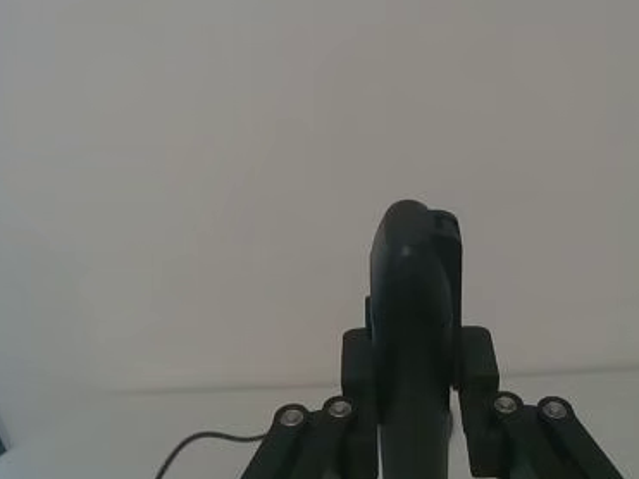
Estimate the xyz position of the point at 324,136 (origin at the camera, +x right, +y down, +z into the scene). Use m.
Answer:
(0.006, -0.101, 0.669)

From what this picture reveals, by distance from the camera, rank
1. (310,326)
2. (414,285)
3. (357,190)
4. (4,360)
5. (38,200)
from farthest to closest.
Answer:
(4,360) > (38,200) > (310,326) > (357,190) > (414,285)

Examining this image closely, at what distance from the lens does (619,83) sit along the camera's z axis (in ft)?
1.74

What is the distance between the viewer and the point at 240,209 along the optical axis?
0.75 m

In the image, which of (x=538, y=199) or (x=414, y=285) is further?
(x=538, y=199)

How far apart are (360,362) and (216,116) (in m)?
0.58

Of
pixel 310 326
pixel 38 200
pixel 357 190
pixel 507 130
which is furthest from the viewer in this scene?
pixel 38 200

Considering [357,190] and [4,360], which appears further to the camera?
[4,360]

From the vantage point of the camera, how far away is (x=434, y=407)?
164 millimetres

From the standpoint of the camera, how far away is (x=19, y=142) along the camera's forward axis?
84.5cm

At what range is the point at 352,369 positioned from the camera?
0.16 m

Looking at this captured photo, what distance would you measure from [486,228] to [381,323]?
501mm

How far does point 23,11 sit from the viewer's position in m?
0.76

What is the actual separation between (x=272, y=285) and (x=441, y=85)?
1.012 feet

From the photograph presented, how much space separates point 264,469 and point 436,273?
57mm

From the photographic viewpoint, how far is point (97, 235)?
2.811 feet

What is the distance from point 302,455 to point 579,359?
57.5cm

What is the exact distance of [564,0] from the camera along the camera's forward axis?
524 mm

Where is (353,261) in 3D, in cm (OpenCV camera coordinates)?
(3.8, 2.2, 71.8)

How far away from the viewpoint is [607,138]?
21.82 inches

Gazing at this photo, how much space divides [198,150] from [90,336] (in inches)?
13.87

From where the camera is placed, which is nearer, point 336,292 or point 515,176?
point 515,176

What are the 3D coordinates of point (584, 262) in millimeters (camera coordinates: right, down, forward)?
(247, 22, 610)
